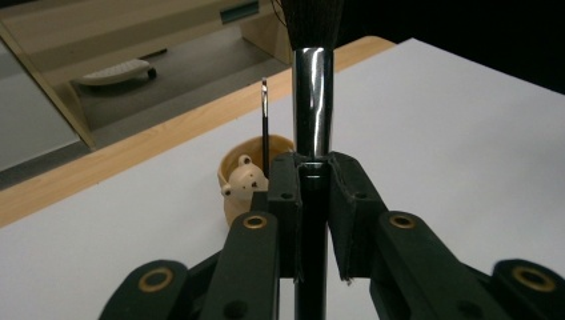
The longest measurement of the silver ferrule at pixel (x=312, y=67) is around 3 cm.
